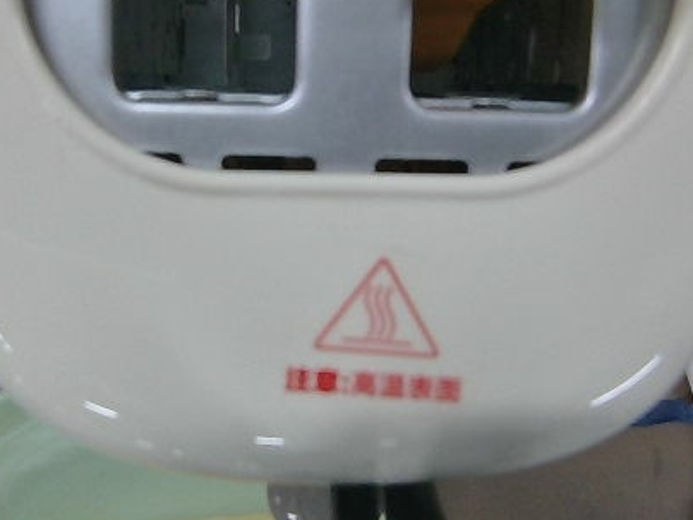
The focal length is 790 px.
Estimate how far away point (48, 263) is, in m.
0.112
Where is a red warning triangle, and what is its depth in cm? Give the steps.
Pixel: (378, 320)
Edge pixels: (376, 354), (385, 257)
Span in the image = sqrt((385 - 376)^2 + (354 - 257)^2) = 97 px
Actual span: about 1.4 cm
Distance from the camera = focal length * actual span / span in the image = 790 * 1.4 / 97 = 11.4 cm
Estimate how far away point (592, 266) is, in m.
0.115
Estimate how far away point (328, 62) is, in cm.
11.3
